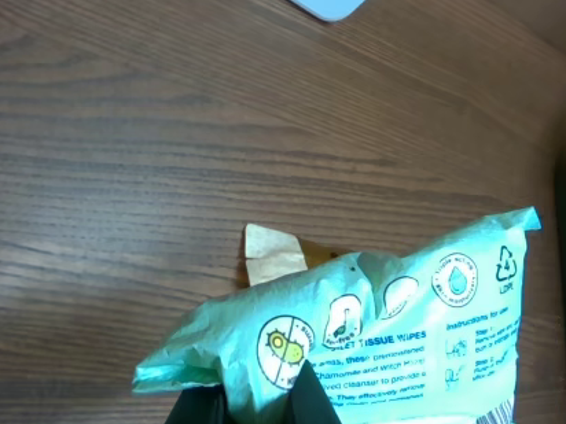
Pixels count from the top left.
Q: Which has the lower depth value, the spot at pixel (239, 168) or the spot at pixel (76, 161)?
A: the spot at pixel (76, 161)
Q: What is the direct line distance between the spot at pixel (364, 339) and the spot at pixel (256, 405)? Roughly is fine. Say it as you would aloud.
A: three centimetres
Q: From where the camera is, is the spot at pixel (327, 181) the more distant one compared to the spot at pixel (19, 140)? Return a boolean.
A: true
Q: What depth does the camera see the spot at pixel (309, 54) at? Roughly is fine. Say it as you would aloud.
A: thirty-eight centimetres
Q: Compute the norm of the vector from the spot at pixel (76, 161) to the spot at pixel (309, 54). Roughly is fine. Say it as you would aloud.
A: twenty-two centimetres
Q: Please tell me the depth of the spot at pixel (256, 405) as seen from the camera. Roughly is fine. Say it as you would aloud.
A: eight centimetres
Q: If I'm looking through this camera, how far away is the spot at pixel (364, 339)? Roughly is fine. Say it as you would aloud.
A: ten centimetres
Q: How distant is the spot at pixel (19, 140) from the spot at pixel (327, 181)? Roughly is fine. Say it as you would aloud.
A: twenty-two centimetres
